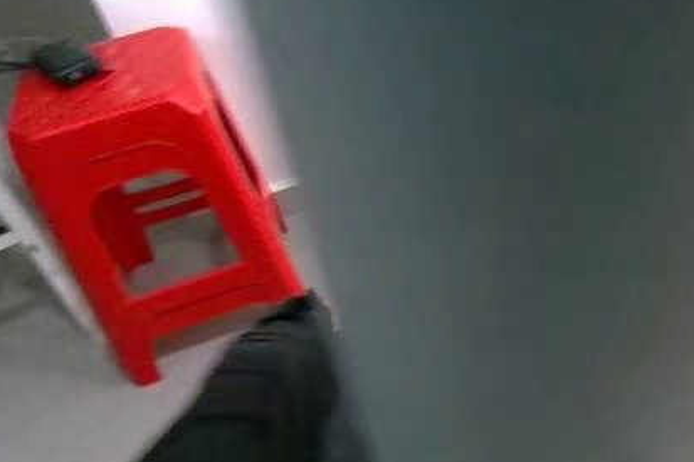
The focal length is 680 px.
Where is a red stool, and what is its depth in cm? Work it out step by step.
Position in the image: (145, 120)
Edge pixels: (60, 243), (241, 150)
Apparent span = √((241 - 60)² + (243 - 150)²) = 203 px
Real span ≈ 25.9 cm
Depth = focal length × real span / apparent span = 680 × 25.9 / 203 = 86.8 cm
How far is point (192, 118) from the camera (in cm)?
83.2
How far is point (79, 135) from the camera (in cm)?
79.9
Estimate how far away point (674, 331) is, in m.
0.048
